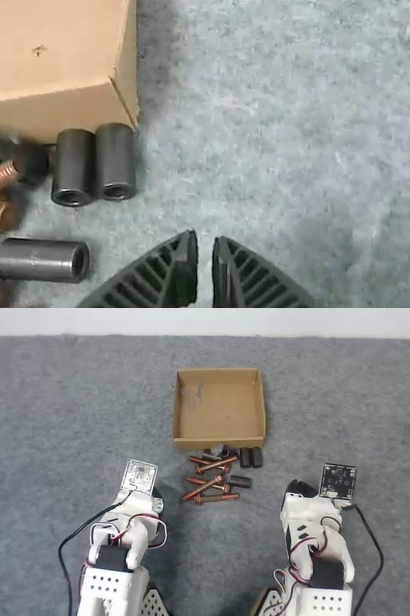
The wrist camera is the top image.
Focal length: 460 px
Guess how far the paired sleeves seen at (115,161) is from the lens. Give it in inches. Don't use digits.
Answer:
Nine inches
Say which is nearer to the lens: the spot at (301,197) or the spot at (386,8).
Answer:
The spot at (301,197)
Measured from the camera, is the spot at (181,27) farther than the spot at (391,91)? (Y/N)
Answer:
Y
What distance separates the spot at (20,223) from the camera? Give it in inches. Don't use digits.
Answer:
Nine inches
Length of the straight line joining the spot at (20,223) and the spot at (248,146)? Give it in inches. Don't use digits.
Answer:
Five inches
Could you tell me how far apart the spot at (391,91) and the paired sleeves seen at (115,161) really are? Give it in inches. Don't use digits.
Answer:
Six inches
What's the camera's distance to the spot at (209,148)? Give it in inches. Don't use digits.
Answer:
Nine inches
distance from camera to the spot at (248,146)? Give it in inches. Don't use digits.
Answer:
Nine inches
